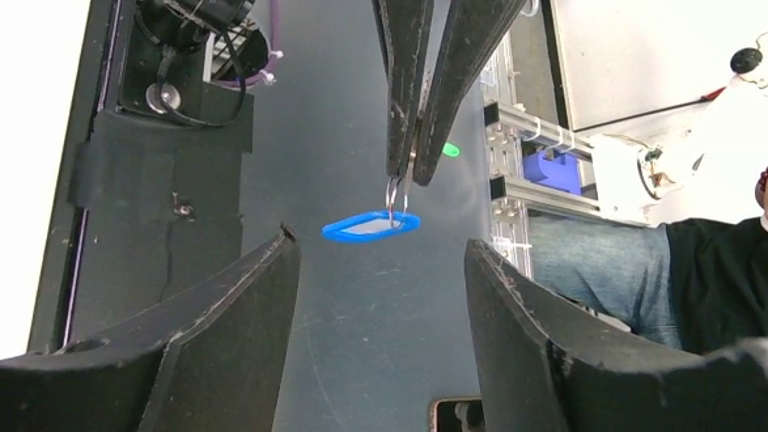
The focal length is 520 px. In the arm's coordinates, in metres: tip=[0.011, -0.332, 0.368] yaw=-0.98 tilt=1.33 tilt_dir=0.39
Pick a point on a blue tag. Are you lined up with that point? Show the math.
Blue tag: at (370, 227)
Spot straight below the gripper: (109, 331)
Error right in the image ≈ 0.015 m
Error up in the image ≈ 0.015 m
Image right, in the arm's axes = (cos(yaw), sin(yaw)) = (cos(-0.98), sin(-0.98)) = (0.557, -0.830)
Image up, in the arm's axes = (-sin(yaw), cos(yaw)) = (0.830, 0.557)
Move = error right · image right + error up · image up = 0.015 · (0.557, -0.830) + 0.015 · (0.830, 0.557) = (0.021, -0.004) m
Goal = tip + move = (0.011, -0.332) + (0.021, -0.004) = (0.032, -0.336) m
Length of the move = √(0.021² + (-0.004)²) = 0.021 m
Lined up (within 0.02 m)? 0.021 ≥ 0.02, so no
